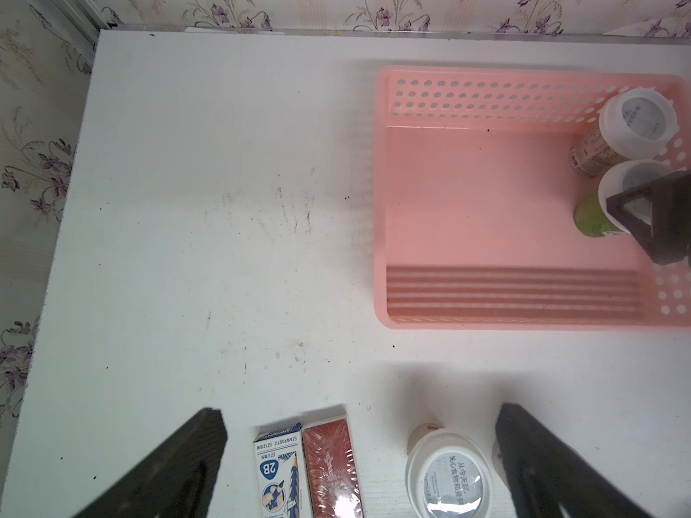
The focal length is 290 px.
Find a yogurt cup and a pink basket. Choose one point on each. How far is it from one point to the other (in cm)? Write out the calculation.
Yogurt cup: pixel (448, 479), depth ≈ 23.7 cm
Pink basket: pixel (486, 260), depth ≈ 34.7 cm
Offset in the image plane ≈ 18.3 cm
Depth offset = 34.7 - 23.7 = 11.0 cm
Total distance = √(offset in the image plane² + depth offset²) = √(18.3² + 11.0²) = 21.4 cm
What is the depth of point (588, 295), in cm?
34.1
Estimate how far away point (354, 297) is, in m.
0.337
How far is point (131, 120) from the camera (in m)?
0.378
